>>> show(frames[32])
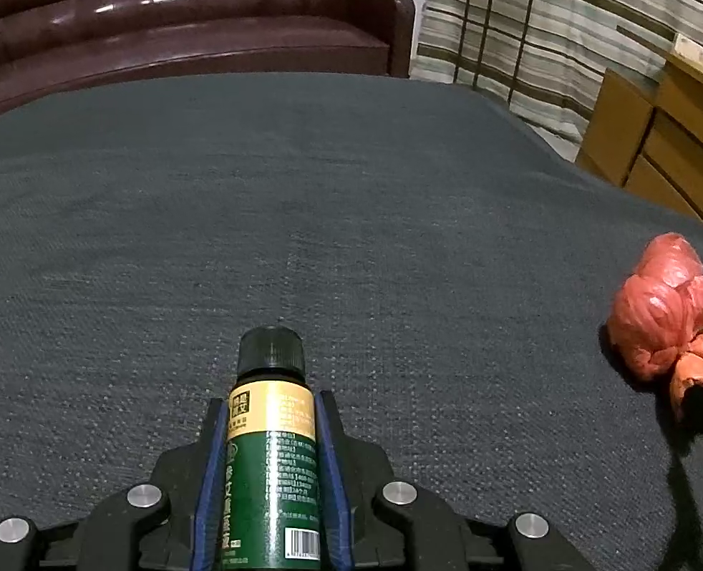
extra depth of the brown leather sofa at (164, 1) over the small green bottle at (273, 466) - 1254 millimeters
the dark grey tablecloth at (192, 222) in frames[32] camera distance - 207 millimeters
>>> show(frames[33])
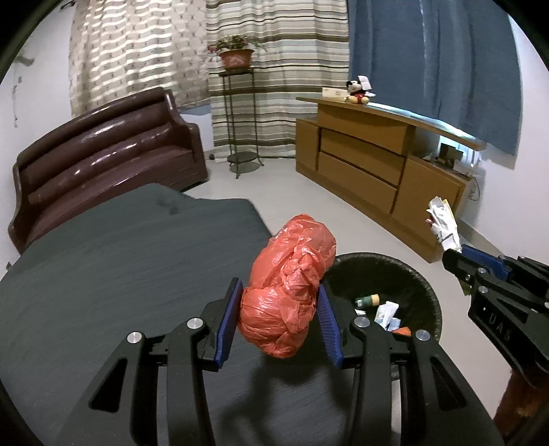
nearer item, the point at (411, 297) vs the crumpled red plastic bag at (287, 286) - the crumpled red plastic bag at (287, 286)
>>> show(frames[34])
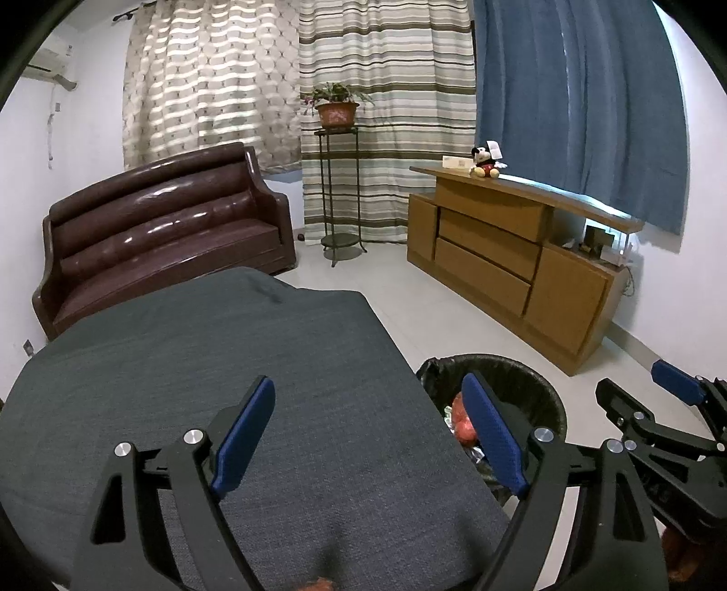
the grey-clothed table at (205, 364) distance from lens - 293 millimeters
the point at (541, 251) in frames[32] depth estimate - 230 millimeters
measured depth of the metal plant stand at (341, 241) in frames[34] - 1927 millimeters
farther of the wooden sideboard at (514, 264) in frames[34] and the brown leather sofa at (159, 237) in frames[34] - the brown leather sofa
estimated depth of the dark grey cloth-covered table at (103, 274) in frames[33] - 209 millimeters
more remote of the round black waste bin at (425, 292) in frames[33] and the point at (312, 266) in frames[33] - the round black waste bin at (425, 292) in frames[33]
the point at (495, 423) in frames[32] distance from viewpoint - 149 millimeters
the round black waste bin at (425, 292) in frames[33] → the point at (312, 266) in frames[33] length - 322 millimeters
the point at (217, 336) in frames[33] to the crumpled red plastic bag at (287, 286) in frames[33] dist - 43 millimeters
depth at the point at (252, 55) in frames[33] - 1393 millimeters
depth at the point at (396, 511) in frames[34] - 160 millimeters
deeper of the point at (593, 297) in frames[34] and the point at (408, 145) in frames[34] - the point at (408, 145) in frames[34]
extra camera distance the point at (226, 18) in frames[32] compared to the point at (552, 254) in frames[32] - 1262 millimeters
